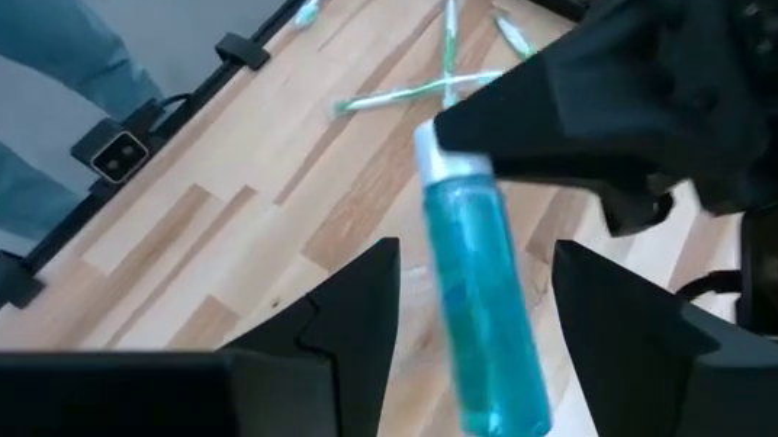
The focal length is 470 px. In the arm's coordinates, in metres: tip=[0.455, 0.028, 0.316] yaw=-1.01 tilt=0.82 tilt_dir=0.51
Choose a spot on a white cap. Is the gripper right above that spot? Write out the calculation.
White cap: at (443, 166)
Where the gripper would land: (469, 276)
Error right in the image ≈ -0.007 m
Error up in the image ≈ 0.032 m
Image right, in the arm's axes = (cos(yaw), sin(yaw)) = (cos(-1.01), sin(-1.01)) = (0.532, -0.847)
Image up, in the arm's axes = (-sin(yaw), cos(yaw)) = (0.847, 0.532)
Move = error right · image right + error up · image up = -0.007 · (0.532, -0.847) + 0.032 · (0.847, 0.532) = (0.023, 0.023) m
New position = tip + move = (0.455, 0.028) + (0.023, 0.023) = (0.478, 0.051) m
Length of the move = √(0.023² + 0.023²) = 0.033 m
Lined up (within 0.02 m)? 0.033 ≥ 0.02, so no
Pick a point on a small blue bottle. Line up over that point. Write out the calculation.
Small blue bottle: at (495, 356)
Where the gripper would land: (469, 276)
Error right in the image ≈ 0.007 m
Error up in the image ≈ -0.020 m
Image right, in the arm's axes = (cos(yaw), sin(yaw)) = (cos(-1.01), sin(-1.01)) = (0.532, -0.847)
Image up, in the arm's axes = (-sin(yaw), cos(yaw)) = (0.847, 0.532)
Move = error right · image right + error up · image up = 0.007 · (0.532, -0.847) + (-0.020) · (0.847, 0.532) = (-0.013, -0.017) m
New position = tip + move = (0.455, 0.028) + (-0.013, -0.017) = (0.442, 0.011) m
Length of the move = √((-0.013)² + (-0.017)²) = 0.021 m
Lined up already (within 0.02 m)? 0.021 ≥ 0.02, so no
